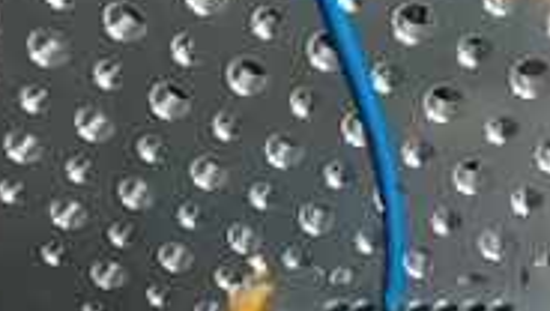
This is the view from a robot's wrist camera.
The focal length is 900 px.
measured depth of the spot at <49, 52>:
21.5 cm
camera range to the spot at <67, 1>:
20.8 cm
depth of the spot at <240, 255>:
23.1 cm
the spot at <536, 300> distance to camera:
11.7 cm
closer to camera (the spot at <402, 303> vs the spot at <204, 142>):
The spot at <402, 303>
estimated depth of the spot at <168, 124>:
21.6 cm
3D distance between the spot at <240, 255> and the spot at <168, 124>:
4.0 cm
